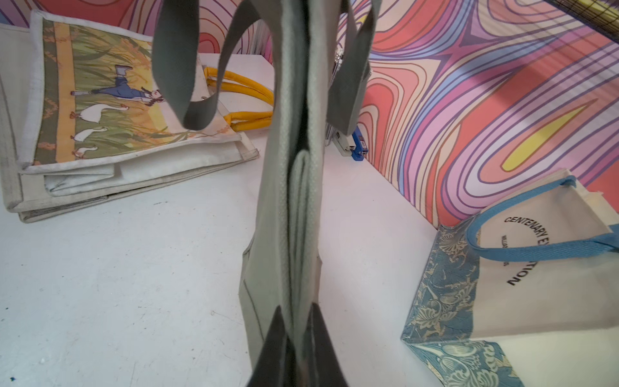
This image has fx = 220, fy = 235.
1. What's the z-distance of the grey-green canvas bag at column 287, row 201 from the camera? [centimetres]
The camera is 7.8 centimetres from the grey-green canvas bag at column 287, row 201.
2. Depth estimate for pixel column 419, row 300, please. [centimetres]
About 38.2 centimetres.
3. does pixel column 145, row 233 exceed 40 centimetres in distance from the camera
no
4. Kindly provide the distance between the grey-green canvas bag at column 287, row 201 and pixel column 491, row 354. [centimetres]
Just about 36.9 centimetres.
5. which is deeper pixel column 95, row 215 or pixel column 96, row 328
Farther: pixel column 95, row 215
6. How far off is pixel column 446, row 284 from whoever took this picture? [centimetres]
The camera is 37.7 centimetres from pixel column 446, row 284.
